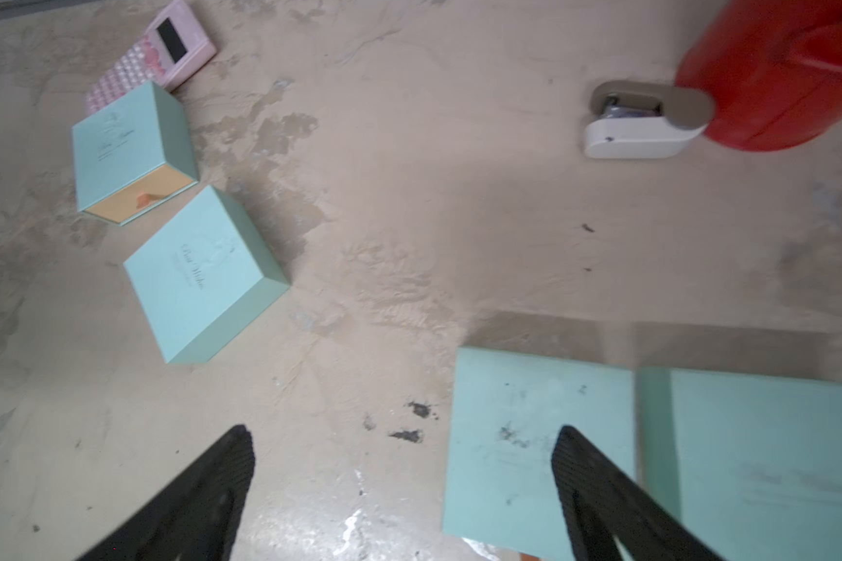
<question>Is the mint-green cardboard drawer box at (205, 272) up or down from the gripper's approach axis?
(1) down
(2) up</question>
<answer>1</answer>
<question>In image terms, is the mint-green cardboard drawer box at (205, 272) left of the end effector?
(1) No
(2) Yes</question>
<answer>2</answer>
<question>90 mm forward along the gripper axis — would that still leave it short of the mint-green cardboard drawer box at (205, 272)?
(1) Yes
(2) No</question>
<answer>1</answer>
